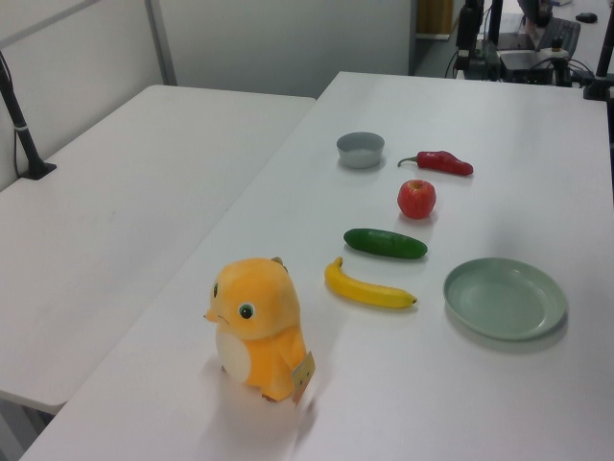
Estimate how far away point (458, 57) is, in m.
1.00
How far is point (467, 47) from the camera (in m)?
0.96
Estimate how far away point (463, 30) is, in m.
0.95
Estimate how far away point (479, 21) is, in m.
0.98
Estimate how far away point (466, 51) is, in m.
0.98
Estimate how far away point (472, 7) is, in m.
0.96
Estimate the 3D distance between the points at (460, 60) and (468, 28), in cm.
6.0
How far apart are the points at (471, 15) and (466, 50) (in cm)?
5.9
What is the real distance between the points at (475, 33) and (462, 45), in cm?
3.7
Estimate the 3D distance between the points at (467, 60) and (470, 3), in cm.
9.2
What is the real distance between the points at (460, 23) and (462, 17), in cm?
0.9
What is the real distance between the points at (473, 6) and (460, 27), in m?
0.04
